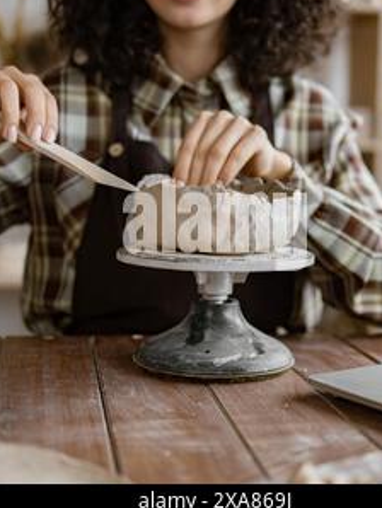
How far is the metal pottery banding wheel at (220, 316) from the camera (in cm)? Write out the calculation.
Edges: (116, 257), (313, 257)
Real size ≈ 21.8 cm
Apparent size = 313 − 116 = 197 px
Focal length ≈ 940 px
Distance from the camera = focal length × real size / apparent size = 940 × 21.8 / 197 = 104.0 cm
